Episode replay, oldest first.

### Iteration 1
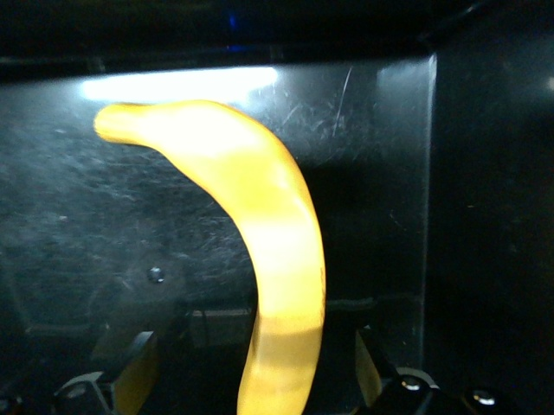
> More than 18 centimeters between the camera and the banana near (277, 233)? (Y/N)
N

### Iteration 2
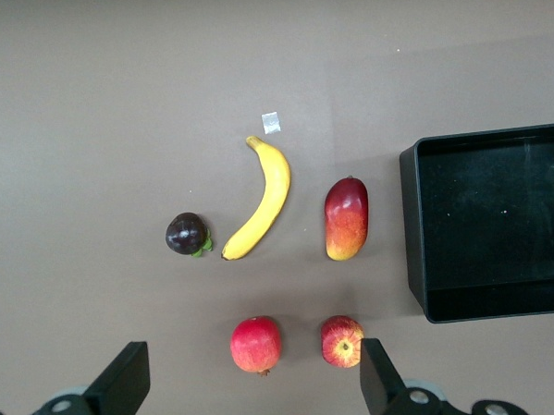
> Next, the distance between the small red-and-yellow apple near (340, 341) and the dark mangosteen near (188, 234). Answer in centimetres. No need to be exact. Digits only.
27
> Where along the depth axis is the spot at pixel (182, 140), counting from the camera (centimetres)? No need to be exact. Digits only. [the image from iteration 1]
14
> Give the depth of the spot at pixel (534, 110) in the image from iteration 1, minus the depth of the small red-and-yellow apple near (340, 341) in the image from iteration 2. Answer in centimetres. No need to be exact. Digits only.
-40
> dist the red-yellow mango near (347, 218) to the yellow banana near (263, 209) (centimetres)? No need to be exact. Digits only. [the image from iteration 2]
12
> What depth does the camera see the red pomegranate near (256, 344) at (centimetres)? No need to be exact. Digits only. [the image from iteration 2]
51
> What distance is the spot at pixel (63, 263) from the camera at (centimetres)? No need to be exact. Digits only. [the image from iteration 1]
17
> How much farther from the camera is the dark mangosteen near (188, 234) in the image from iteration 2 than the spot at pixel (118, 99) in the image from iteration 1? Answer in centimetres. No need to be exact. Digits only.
36
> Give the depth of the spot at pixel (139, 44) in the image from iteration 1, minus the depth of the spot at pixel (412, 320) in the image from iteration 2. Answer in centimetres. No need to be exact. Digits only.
-41
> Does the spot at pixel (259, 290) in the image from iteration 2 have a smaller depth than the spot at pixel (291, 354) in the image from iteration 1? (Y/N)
N
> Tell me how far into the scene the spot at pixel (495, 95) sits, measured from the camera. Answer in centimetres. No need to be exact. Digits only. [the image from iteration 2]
53
